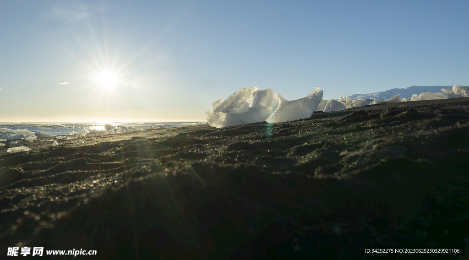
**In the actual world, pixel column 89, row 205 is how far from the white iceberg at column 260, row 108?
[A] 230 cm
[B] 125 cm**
A

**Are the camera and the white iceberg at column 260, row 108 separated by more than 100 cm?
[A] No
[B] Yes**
B

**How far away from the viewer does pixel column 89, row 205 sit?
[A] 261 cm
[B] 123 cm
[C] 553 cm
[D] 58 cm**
B

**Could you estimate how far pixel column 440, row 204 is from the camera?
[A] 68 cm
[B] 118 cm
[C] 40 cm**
B

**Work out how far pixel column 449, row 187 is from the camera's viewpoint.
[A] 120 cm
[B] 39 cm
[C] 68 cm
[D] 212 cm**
A

